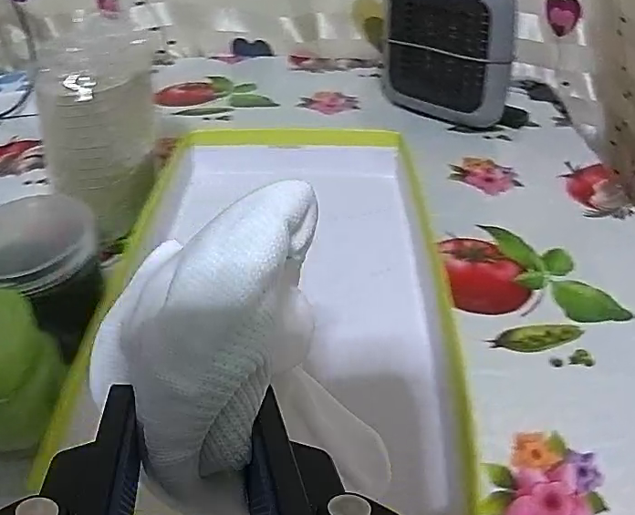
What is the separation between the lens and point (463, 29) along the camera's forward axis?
1.379 ft

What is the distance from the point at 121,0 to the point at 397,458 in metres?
0.571

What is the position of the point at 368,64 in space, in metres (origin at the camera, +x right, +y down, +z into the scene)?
(0.063, -0.214, 0.603)

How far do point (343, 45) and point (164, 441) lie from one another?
0.573 m

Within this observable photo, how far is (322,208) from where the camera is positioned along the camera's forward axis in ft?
1.186

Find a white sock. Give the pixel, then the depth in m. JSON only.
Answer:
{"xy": [234, 308], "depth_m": 0.098}

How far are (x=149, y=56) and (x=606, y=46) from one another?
19.45 inches

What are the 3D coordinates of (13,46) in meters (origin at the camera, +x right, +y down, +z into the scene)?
(-0.370, -0.272, 0.595)

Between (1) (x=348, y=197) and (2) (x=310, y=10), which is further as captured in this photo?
(2) (x=310, y=10)

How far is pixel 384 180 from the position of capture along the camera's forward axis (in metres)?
0.392

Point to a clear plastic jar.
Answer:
(98, 135)

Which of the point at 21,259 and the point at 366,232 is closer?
the point at 21,259

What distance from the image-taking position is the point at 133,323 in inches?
4.37

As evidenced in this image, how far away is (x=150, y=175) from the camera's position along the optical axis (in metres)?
0.339

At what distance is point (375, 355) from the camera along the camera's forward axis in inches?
10.34

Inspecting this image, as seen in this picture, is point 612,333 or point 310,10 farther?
point 310,10

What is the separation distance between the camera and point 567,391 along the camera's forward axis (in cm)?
24.7

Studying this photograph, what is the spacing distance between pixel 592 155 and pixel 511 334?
23.9cm

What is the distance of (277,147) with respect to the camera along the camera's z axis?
1.268 feet
